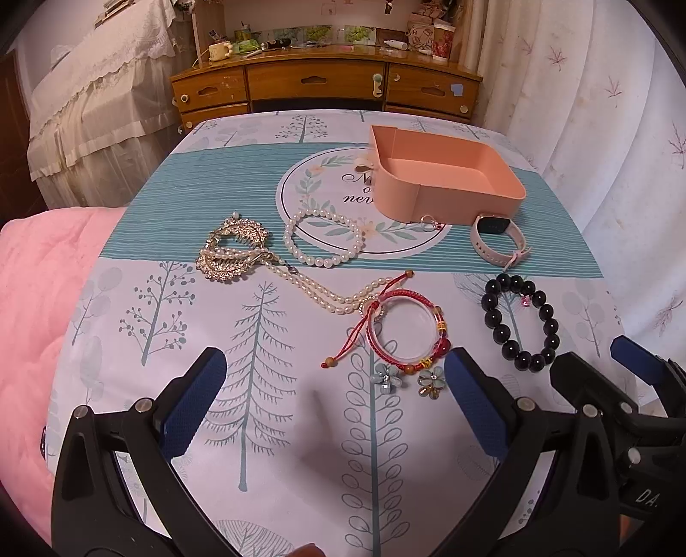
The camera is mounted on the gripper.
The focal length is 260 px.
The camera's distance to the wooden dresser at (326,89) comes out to 766 mm.
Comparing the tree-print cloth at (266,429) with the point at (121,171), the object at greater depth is the point at (121,171).
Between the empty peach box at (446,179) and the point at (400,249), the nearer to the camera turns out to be the point at (400,249).
